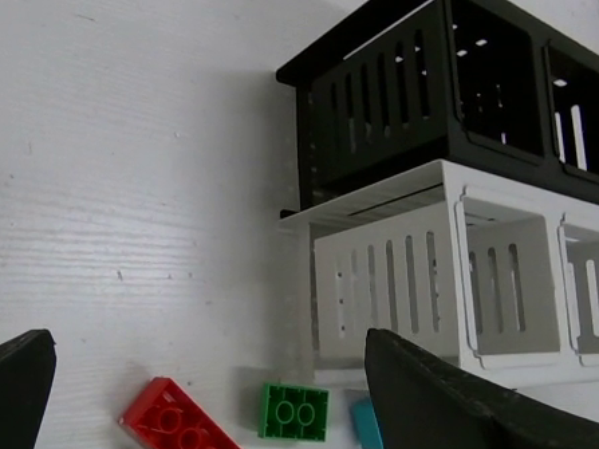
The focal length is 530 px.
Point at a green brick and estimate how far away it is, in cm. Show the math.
Position in the image: (292, 409)
Endpoints: (292, 438), (296, 386)
Size in the image = √((296 − 292)² + (438 − 386)²) = 52 px
Actual size ≈ 3.1 cm
Distance = focal length × actual size / size in the image = 530 × 3.1 / 52 = 31.6 cm
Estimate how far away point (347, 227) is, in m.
0.343
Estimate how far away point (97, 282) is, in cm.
28.1
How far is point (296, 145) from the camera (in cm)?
36.9
